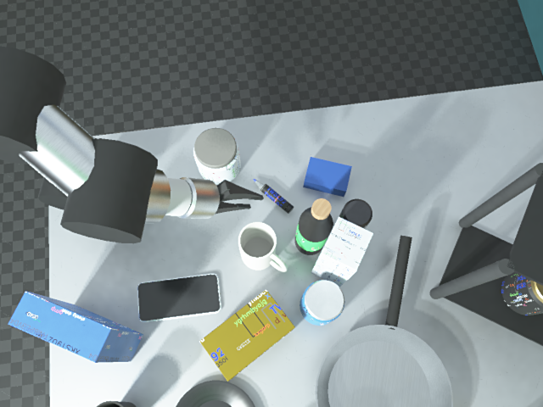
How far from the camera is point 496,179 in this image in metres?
1.05

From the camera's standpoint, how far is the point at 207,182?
2.594ft

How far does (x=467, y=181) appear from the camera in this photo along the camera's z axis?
1.05 m

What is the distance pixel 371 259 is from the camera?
1.00 metres

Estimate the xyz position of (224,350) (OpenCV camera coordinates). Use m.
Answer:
(-0.081, 0.251, 0.856)

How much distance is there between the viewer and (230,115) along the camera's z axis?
6.008ft

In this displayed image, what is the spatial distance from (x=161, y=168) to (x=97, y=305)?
0.998 ft

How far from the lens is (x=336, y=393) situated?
922 mm

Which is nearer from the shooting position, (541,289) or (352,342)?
(541,289)

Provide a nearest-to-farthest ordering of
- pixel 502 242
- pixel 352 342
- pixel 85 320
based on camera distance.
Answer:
pixel 85 320, pixel 352 342, pixel 502 242

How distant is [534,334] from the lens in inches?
37.56

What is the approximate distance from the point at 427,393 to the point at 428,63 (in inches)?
53.03

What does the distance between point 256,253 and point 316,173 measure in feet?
0.66

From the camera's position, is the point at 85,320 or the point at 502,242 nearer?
the point at 85,320

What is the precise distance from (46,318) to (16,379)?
0.99 m

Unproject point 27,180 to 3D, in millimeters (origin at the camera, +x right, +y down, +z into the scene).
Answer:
(-860, -82, 1751)

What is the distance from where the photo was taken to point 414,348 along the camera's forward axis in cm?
93.1
